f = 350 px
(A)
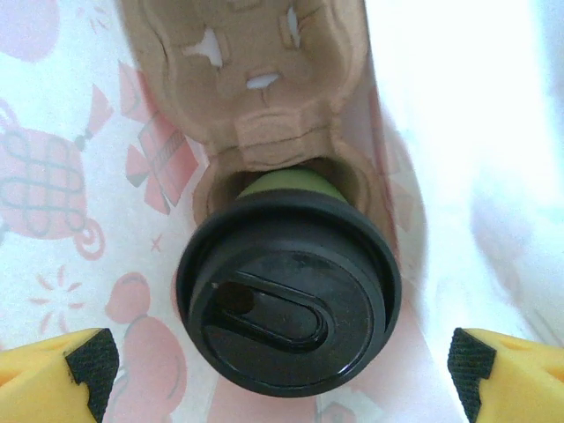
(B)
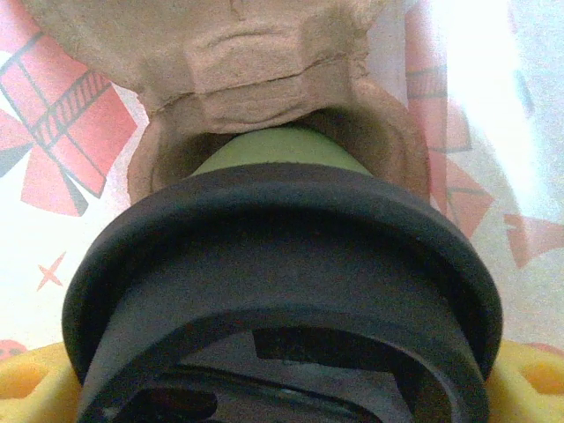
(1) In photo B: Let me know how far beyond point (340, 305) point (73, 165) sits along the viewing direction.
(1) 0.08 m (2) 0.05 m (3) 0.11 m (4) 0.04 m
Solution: (3)
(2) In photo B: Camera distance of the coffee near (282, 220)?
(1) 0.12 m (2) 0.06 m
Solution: (2)
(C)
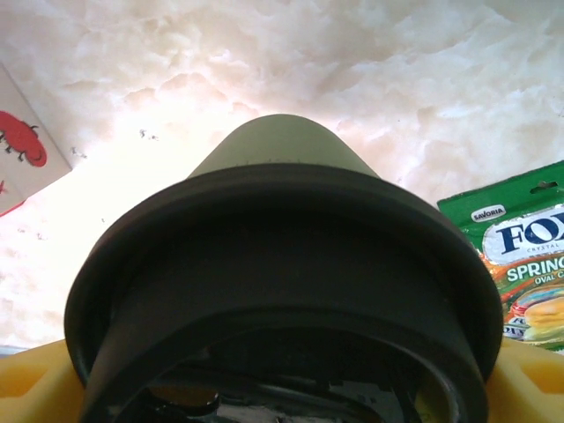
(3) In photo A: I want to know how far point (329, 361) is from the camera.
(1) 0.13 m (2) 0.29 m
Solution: (1)
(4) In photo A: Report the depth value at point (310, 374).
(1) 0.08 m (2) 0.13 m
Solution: (2)
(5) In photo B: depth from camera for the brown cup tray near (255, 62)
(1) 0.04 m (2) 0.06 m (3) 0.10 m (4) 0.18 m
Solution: (3)
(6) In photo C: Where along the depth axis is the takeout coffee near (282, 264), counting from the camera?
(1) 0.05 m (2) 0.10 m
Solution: (1)
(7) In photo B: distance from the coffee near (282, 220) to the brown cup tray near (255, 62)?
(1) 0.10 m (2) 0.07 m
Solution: (2)
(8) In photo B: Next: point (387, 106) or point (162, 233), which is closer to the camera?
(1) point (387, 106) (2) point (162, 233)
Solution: (2)
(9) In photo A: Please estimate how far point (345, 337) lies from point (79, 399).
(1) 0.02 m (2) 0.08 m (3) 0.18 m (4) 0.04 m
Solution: (2)
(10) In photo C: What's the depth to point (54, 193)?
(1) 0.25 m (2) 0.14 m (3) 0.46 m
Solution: (1)
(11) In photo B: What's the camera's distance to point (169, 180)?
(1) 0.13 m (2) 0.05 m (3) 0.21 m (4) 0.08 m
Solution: (1)
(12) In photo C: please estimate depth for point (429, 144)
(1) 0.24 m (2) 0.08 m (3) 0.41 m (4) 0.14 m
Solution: (1)
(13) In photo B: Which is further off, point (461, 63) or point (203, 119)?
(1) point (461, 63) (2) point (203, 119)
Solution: (1)
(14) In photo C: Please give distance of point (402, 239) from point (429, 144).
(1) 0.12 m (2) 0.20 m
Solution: (2)
